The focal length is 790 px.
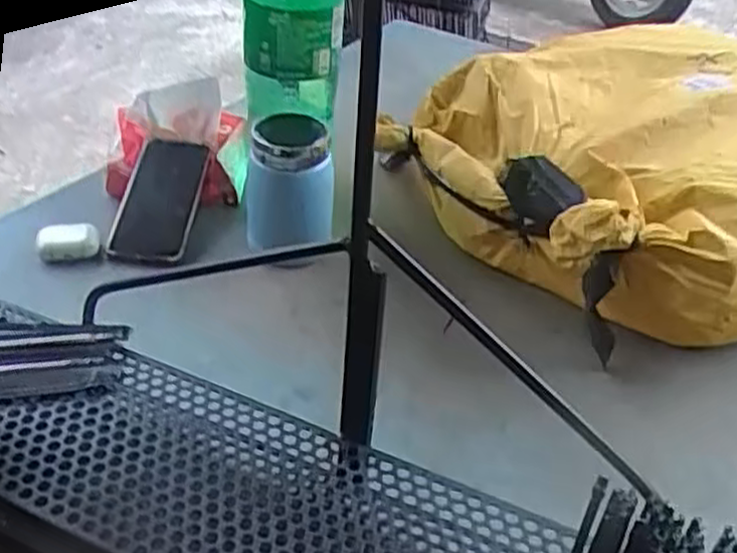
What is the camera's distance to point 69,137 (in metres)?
1.717

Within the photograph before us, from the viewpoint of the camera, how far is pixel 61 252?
757 mm

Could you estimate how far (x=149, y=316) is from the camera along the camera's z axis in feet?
2.282

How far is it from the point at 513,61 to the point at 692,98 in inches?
7.52

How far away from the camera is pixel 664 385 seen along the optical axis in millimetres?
673

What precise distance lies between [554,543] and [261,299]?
1.240 ft

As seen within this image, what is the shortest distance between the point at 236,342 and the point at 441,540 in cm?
30.9

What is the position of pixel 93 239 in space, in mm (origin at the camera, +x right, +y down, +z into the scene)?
(-267, -36, 764)

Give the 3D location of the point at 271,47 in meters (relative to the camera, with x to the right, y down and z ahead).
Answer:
(-0.093, -0.220, 0.758)

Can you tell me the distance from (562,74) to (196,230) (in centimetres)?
42.8

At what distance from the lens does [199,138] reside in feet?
2.749

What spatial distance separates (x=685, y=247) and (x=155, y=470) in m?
0.437

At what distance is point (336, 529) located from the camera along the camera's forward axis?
1.499 ft

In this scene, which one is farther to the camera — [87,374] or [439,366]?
[439,366]

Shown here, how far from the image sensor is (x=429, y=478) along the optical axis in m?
0.495

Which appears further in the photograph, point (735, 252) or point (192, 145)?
point (192, 145)

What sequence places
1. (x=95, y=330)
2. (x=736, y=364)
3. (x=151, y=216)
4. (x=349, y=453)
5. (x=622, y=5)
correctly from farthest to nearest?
(x=622, y=5) → (x=151, y=216) → (x=736, y=364) → (x=95, y=330) → (x=349, y=453)

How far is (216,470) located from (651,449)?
0.355 m

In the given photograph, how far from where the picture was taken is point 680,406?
25.78 inches

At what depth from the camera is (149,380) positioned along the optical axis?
0.542 m

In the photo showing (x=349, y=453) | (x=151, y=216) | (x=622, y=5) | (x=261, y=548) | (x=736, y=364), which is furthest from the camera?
(x=622, y=5)

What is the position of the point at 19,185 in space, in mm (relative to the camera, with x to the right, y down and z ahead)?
(-709, -185, 1602)

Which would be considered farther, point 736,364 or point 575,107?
point 575,107
